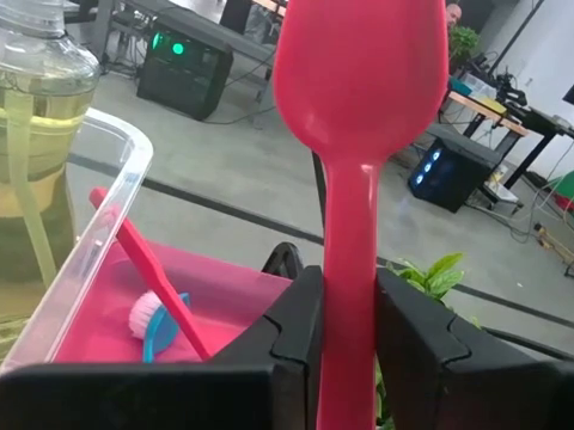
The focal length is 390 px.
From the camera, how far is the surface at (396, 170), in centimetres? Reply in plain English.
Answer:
From where the picture was taken, the surface at (396, 170) is about 361.8cm away.
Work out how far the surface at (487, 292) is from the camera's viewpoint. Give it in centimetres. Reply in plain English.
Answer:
The camera sees the surface at (487, 292) at a depth of 253.1cm.
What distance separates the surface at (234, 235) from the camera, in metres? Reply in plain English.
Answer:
Relative to the camera, the surface at (234, 235) sits at a depth of 1.923m.
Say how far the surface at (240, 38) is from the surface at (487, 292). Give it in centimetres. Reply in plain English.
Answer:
The actual distance between the surface at (240, 38) and the surface at (487, 292) is close to 243.6cm.
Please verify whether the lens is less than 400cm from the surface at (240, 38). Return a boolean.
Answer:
True
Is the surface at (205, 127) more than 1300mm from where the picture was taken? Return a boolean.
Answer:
True
